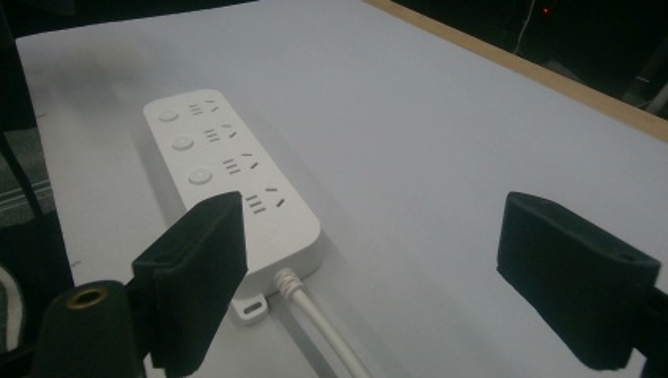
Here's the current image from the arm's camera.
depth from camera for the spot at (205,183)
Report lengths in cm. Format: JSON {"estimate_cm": 23.2}
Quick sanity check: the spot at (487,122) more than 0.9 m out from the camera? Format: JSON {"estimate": false}
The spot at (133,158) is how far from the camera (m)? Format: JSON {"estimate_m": 0.292}
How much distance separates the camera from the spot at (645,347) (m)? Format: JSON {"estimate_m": 0.063}
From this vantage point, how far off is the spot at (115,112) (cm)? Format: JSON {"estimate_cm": 33.7}
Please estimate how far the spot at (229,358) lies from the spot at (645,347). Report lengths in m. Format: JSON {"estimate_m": 0.178}
